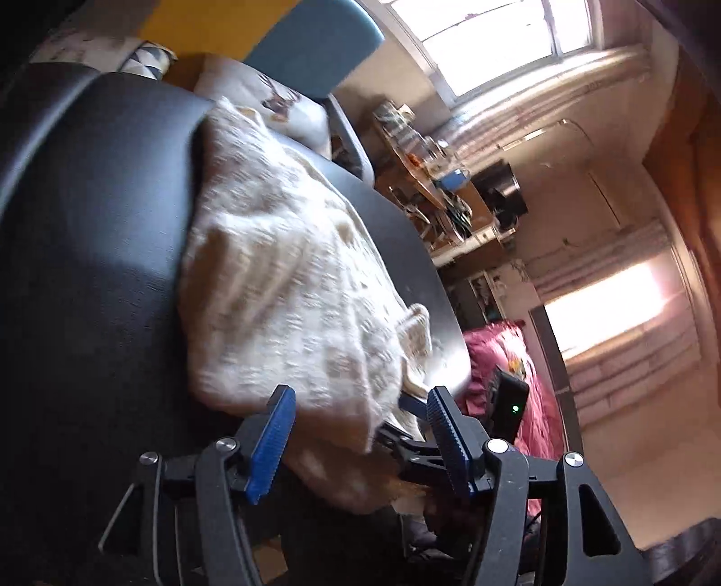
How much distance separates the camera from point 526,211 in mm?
2093

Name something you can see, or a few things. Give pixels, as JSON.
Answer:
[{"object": "sweater", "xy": [289, 280]}, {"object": "green light", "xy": [515, 408]}]

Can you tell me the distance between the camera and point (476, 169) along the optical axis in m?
1.75

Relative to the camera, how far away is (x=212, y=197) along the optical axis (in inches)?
7.07

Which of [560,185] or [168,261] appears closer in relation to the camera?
[168,261]

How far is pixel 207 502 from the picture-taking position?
4.6cm

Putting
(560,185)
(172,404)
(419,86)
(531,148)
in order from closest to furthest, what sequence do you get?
(172,404)
(419,86)
(531,148)
(560,185)

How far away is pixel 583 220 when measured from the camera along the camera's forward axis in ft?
6.74

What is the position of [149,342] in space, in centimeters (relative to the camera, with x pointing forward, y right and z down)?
(13.7, -13.2, 1.7)

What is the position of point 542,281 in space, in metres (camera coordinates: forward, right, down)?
(2.410, 1.896, -0.358)

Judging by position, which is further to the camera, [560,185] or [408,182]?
[560,185]

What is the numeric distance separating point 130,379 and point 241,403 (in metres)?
0.07

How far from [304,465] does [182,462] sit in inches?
4.99

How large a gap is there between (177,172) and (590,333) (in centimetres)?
320.3

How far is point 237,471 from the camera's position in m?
0.06

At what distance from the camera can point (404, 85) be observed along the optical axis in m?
1.05

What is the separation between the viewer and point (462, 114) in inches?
51.43

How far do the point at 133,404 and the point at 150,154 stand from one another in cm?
21.8
